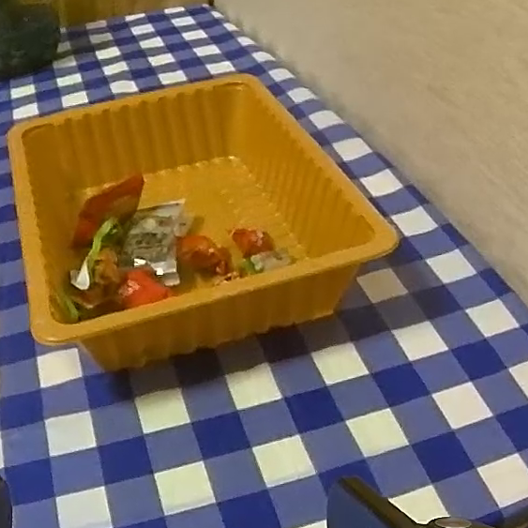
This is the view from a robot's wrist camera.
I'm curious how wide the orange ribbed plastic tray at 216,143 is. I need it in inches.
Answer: Approx. 8.4 in.
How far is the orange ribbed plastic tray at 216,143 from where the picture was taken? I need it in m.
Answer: Approx. 0.592 m.
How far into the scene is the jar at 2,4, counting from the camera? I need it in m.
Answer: Approx. 0.722 m.
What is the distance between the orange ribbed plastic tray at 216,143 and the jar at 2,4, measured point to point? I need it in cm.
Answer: Approx. 33.5 cm.
